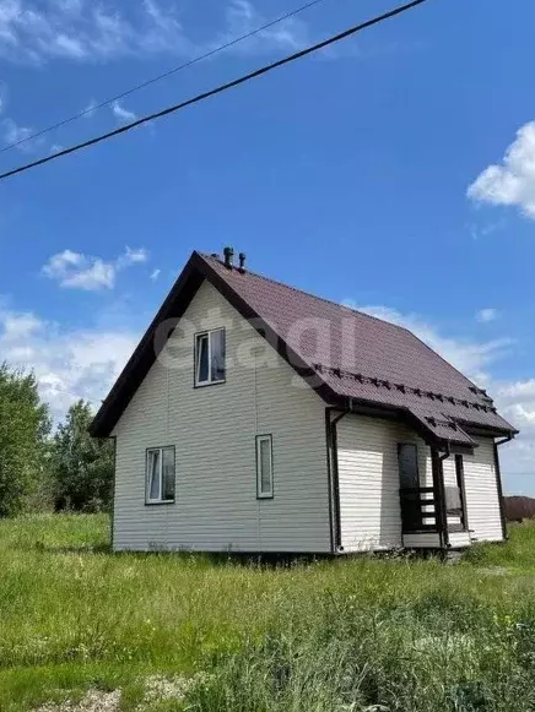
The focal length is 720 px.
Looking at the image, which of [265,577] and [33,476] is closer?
[265,577]

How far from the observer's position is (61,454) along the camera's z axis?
53.3 m

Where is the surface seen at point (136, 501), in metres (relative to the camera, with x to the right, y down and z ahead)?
(-3.23, 3.61, 17.71)

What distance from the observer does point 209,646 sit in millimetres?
6222

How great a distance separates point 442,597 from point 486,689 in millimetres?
3704

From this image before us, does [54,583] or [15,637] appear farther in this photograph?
[54,583]

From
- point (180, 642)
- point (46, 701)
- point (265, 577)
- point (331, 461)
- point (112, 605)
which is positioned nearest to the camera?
point (46, 701)

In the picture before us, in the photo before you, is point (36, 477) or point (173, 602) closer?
point (173, 602)

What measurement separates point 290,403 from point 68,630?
867 cm

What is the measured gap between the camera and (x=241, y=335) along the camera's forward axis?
1628 centimetres

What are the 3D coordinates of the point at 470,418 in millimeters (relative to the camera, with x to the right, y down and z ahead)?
(5353, 1654, 18993)

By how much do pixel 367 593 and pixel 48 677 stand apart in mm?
3431

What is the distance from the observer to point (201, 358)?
56.1 ft

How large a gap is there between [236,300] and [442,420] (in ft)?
18.5

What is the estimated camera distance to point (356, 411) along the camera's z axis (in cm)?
1472

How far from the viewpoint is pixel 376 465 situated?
609 inches

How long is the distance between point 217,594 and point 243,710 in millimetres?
4476

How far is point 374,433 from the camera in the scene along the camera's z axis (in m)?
15.6

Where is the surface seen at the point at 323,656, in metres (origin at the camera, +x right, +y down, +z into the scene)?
(0.37, 1.98, 4.76)

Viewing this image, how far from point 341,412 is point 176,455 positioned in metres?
4.71

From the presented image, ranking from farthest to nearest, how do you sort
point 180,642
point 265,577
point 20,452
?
1. point 20,452
2. point 265,577
3. point 180,642

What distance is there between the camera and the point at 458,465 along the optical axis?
695 inches

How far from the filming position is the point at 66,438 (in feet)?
179
